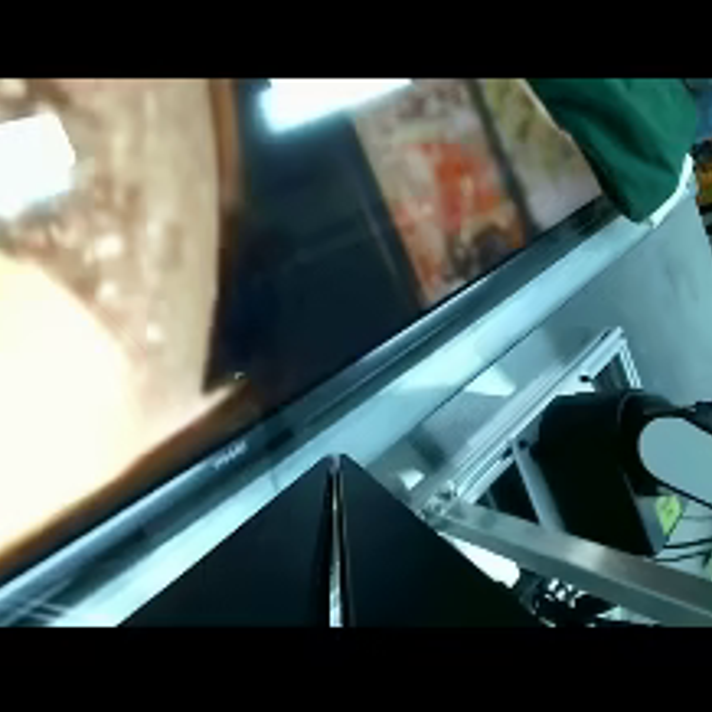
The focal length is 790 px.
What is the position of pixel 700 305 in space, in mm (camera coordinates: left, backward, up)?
(-441, -1021, 65)

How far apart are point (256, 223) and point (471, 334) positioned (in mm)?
229

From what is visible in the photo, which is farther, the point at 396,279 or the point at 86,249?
the point at 396,279

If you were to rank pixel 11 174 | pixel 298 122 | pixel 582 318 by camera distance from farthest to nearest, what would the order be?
pixel 582 318 > pixel 298 122 > pixel 11 174

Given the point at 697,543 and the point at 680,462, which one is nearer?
the point at 680,462

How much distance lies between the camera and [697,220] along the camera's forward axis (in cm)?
105.3

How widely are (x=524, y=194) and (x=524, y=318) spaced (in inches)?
5.08

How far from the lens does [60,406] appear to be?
0.407 metres

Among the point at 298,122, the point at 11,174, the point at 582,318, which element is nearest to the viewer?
the point at 11,174

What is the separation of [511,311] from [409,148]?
0.174 metres

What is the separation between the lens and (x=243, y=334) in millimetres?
500

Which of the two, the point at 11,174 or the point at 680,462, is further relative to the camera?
the point at 680,462

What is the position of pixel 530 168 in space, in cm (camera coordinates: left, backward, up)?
(-17.1, -77.8, 18.5)

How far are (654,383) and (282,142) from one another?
0.555 meters

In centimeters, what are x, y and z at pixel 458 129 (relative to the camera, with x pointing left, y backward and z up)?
(-9.1, -69.8, 20.1)

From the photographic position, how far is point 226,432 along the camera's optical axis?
1.578 ft

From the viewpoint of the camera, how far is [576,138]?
0.837 meters

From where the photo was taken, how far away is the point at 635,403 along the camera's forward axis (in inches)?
25.45

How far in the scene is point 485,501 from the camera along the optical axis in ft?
2.045

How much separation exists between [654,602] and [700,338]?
2.281ft

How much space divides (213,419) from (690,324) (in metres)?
0.724

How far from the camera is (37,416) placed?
39.7 centimetres

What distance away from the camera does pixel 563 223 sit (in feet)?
2.666
